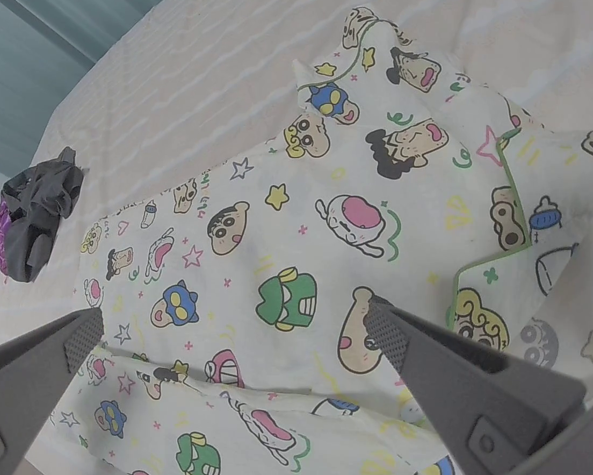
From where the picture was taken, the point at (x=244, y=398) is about 0.19 metres away.
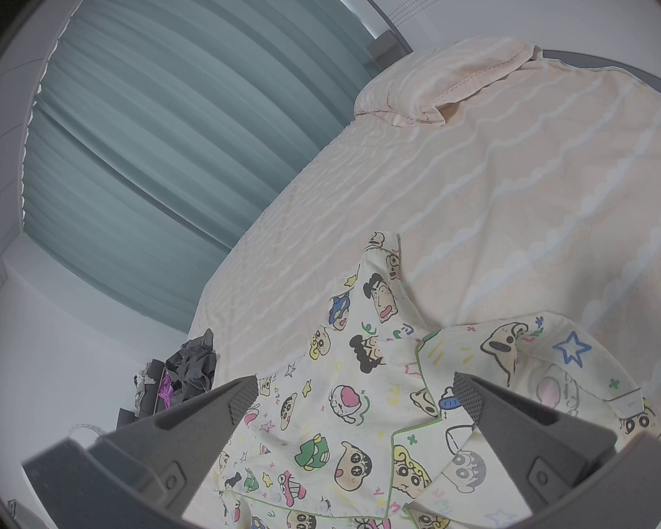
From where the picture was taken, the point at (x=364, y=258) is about 0.25 metres away.
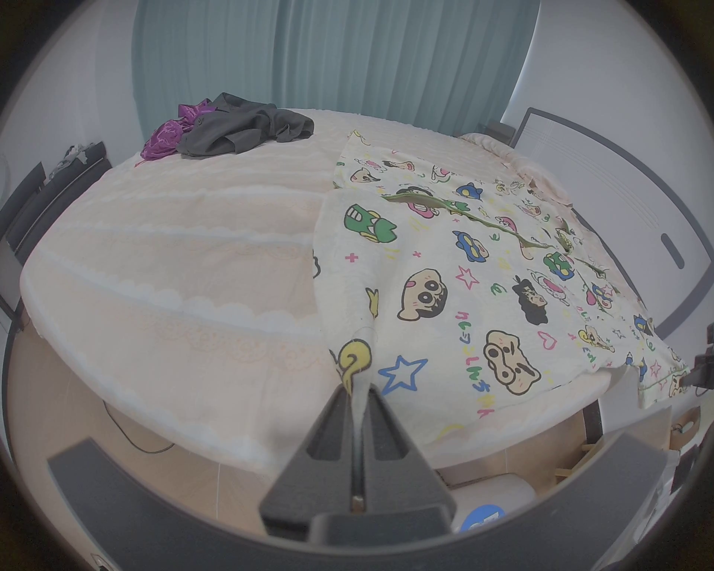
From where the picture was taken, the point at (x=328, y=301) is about 0.11 metres away.
